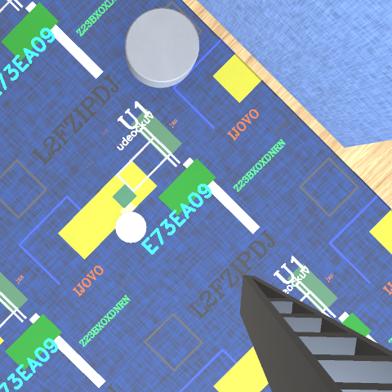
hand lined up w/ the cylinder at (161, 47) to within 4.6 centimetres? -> No
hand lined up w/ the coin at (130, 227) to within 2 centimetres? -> No
